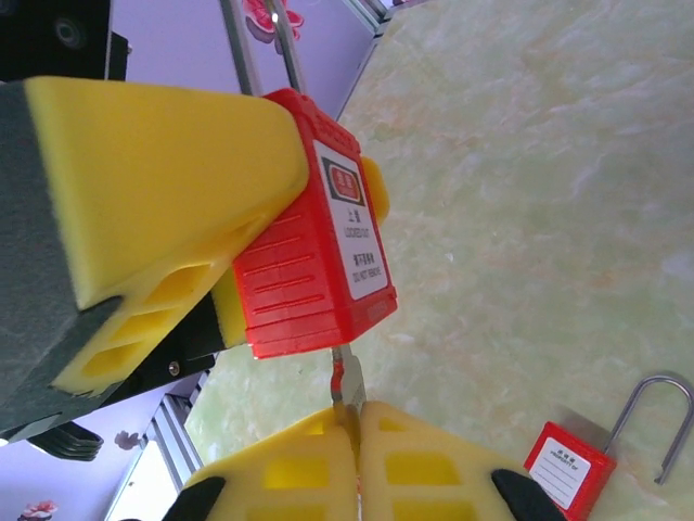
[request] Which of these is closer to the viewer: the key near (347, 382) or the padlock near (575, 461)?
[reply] The key is in front.
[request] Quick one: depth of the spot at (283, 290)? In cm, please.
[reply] 7.4 centimetres, roughly.
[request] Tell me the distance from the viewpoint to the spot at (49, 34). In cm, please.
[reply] The spot at (49, 34) sits about 11.7 centimetres away.
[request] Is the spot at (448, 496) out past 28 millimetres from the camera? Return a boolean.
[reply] true
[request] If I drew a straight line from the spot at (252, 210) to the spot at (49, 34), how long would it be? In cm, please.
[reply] Estimated: 10.3 centimetres.
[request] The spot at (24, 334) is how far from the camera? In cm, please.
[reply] Looks like 6.4 centimetres.
